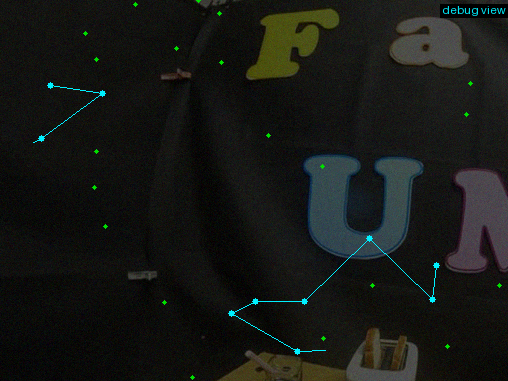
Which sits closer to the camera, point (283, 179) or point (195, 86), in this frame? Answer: Point (283, 179)
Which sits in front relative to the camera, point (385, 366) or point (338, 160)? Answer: Point (385, 366)
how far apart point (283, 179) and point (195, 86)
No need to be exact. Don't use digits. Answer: Fifty-one centimetres
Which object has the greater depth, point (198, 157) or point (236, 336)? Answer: Point (198, 157)
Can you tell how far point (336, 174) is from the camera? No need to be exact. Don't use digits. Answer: Ninety-two centimetres
